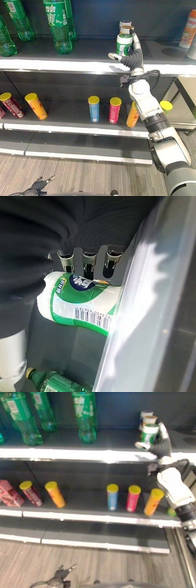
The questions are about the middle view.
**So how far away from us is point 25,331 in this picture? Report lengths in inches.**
2.6 in or so.

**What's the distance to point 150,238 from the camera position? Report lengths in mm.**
It's about 69 mm away.

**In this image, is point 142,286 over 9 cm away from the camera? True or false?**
false

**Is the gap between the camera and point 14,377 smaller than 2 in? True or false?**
false

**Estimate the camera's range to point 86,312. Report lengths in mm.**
About 118 mm from the camera.

